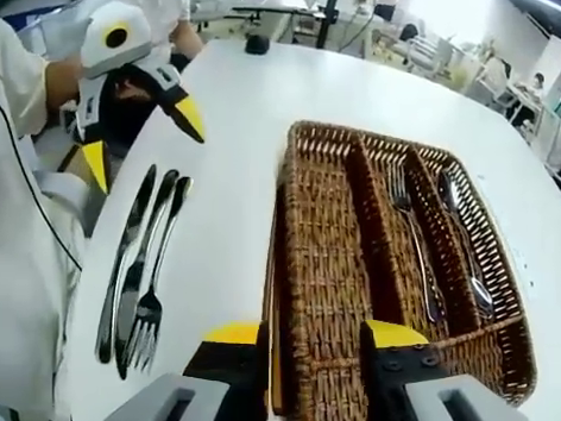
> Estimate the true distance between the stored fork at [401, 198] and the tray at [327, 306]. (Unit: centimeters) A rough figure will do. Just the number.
17
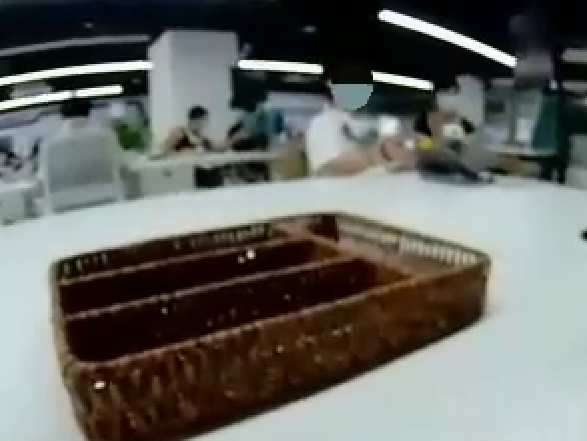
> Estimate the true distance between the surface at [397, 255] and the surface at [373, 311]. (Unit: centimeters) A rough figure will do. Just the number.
20
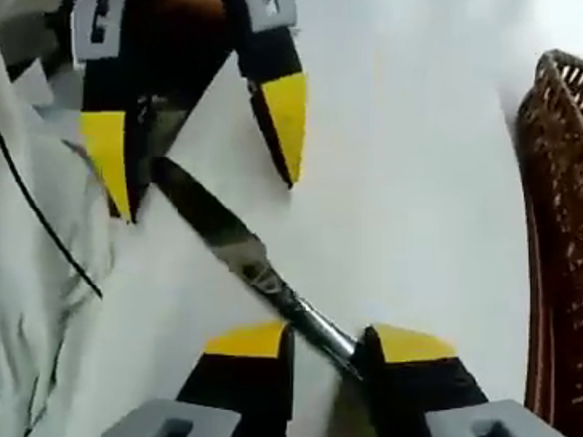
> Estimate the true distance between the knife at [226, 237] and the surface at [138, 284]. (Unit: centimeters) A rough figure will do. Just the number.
5
